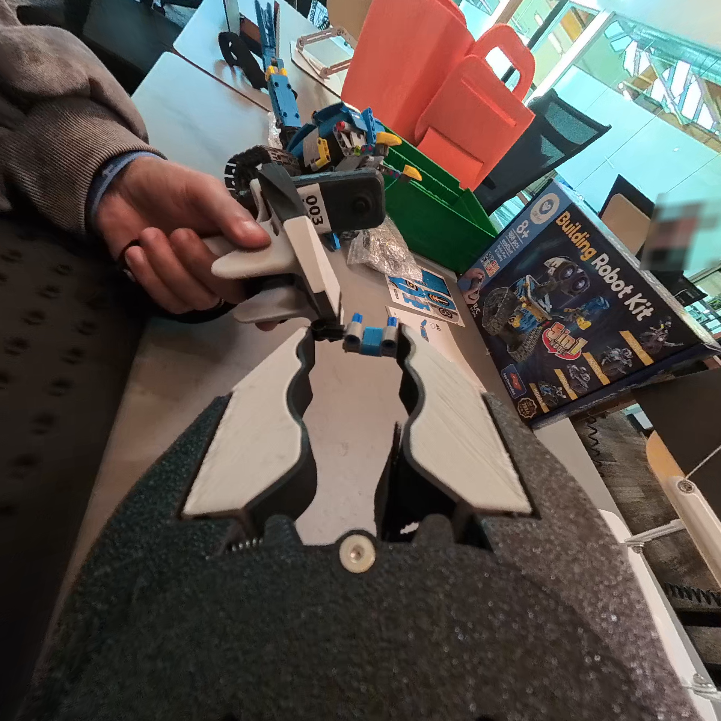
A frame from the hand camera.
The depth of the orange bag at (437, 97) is 555 mm.
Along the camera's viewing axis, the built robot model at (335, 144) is 313 mm out.
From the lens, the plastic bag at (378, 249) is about 438 mm away.
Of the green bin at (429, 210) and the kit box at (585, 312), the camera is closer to the kit box.
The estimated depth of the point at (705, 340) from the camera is 311 mm.
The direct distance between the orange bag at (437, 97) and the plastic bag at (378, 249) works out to 361 mm.
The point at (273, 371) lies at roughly 102 mm from the camera.
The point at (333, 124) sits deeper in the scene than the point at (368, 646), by 266 mm.
